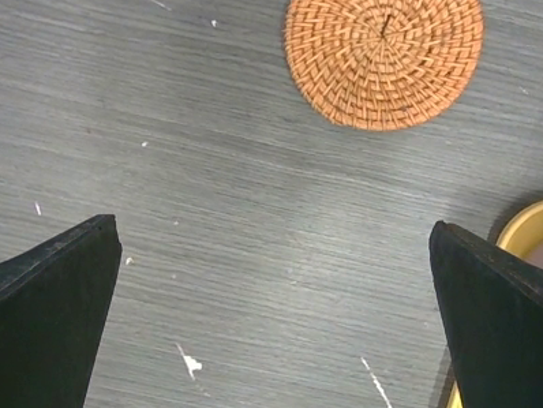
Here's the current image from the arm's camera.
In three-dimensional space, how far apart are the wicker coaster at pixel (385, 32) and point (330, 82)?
0.037 metres.
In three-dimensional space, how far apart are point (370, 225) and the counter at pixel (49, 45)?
0.193 metres.
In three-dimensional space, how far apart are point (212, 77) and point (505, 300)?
0.206 metres.
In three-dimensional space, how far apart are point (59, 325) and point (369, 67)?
0.203 metres.
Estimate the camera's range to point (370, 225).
0.289 metres.
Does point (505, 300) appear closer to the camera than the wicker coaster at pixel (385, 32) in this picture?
Yes.
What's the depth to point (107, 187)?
0.288 metres.
